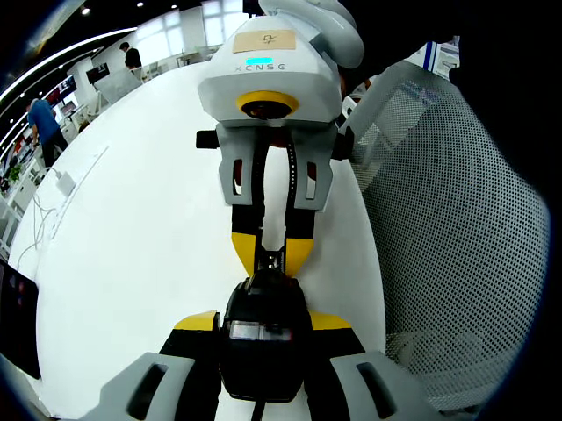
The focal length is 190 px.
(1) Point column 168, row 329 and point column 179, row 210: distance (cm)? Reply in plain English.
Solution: From point column 168, row 329 to point column 179, row 210 it is 14.2 centimetres.
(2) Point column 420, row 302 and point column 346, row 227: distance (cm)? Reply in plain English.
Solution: From point column 420, row 302 to point column 346, row 227 it is 12.3 centimetres.
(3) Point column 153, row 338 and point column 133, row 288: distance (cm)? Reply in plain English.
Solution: From point column 153, row 338 to point column 133, row 288 it is 6.2 centimetres.
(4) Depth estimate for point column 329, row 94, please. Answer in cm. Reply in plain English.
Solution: Point column 329, row 94 lies at roughly 6.3 centimetres from the camera.
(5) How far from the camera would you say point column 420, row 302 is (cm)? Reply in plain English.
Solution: The camera is separated from point column 420, row 302 by 13.6 centimetres.
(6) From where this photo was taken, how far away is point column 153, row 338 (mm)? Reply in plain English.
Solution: In camera coordinates, point column 153, row 338 has a depth of 132 millimetres.
